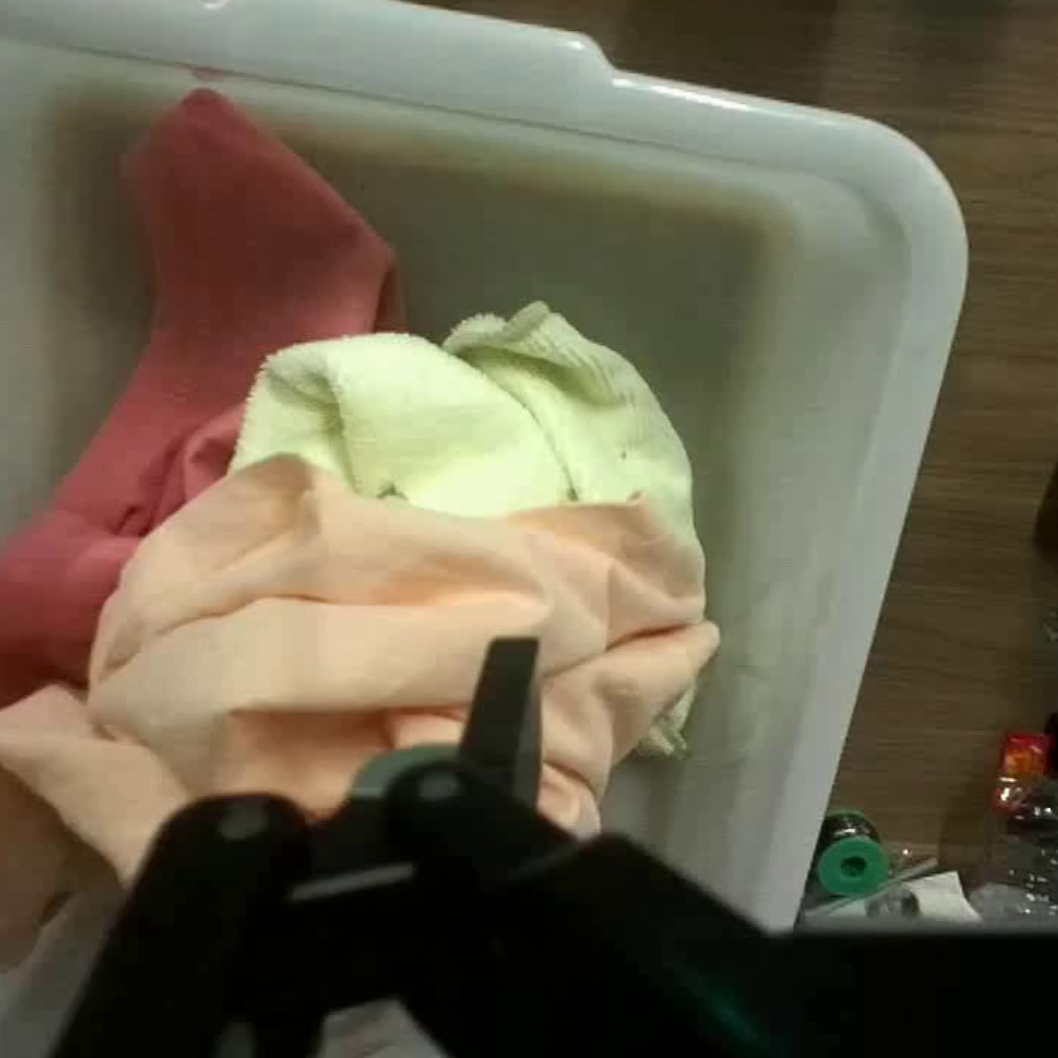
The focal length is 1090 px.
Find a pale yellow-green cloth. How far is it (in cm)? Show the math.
Pixel: (508, 417)
Opposite edges: (261, 369), (679, 439)
Size in pixels = √((679 - 261)² + (439 - 369)²) = 424 px
True size ≈ 12.0 cm
Depth = focal length × true size / size in pixels = 1090 × 12.0 / 424 = 30.8 cm
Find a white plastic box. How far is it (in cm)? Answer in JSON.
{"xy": [938, 253], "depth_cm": 26.1}
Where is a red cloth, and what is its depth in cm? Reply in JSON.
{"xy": [247, 253], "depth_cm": 31.9}
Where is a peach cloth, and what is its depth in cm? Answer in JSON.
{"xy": [329, 627], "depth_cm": 25.4}
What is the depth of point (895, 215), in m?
0.259
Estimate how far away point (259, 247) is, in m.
0.318
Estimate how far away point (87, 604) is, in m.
0.307
